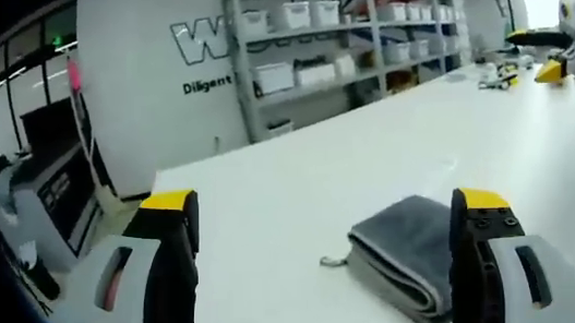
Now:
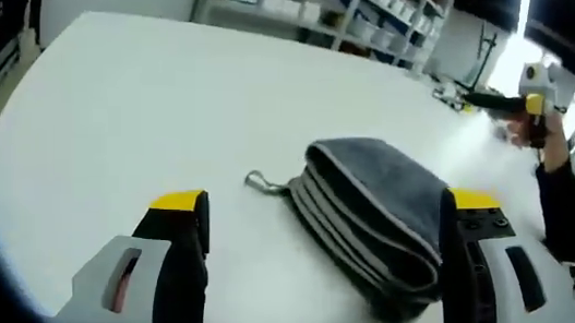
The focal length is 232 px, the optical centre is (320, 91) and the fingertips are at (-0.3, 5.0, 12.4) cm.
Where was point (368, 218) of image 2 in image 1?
[394, 271]
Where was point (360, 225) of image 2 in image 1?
[388, 275]
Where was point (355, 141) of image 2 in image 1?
[387, 211]
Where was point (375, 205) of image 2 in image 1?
[392, 263]
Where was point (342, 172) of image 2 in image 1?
[369, 247]
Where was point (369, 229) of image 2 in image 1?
[394, 276]
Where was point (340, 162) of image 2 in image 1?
[369, 238]
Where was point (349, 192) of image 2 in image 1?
[379, 256]
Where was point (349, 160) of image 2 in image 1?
[376, 234]
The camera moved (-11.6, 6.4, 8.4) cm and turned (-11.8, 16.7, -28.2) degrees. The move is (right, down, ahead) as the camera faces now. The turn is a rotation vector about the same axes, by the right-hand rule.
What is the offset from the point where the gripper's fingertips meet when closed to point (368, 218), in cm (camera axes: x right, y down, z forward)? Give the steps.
Match in image 1: (394, 271)
Lens distortion: too large to triangulate
Depth by eye ≈ 15.6 cm
Right of the camera ≈ 3.7 cm
Down from the camera ≈ 9.8 cm
From the fingertips = (right, down, depth) - fingertips = (3.7, 9.8, 15.6) - (-0.3, 5.0, 12.4) = (4.0, 4.8, 3.2) cm
Between the fingers? no
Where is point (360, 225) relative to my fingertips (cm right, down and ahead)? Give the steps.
Match in image 1: (388, 275)
Lens distortion: too large to triangulate
Depth by eye ≈ 15.2 cm
Right of the camera ≈ 3.0 cm
Down from the camera ≈ 10.1 cm
From the fingertips = (right, down, depth) - fingertips = (3.0, 10.1, 15.2) - (-0.3, 5.0, 12.4) = (3.3, 5.1, 2.8) cm
Between the fingers? no
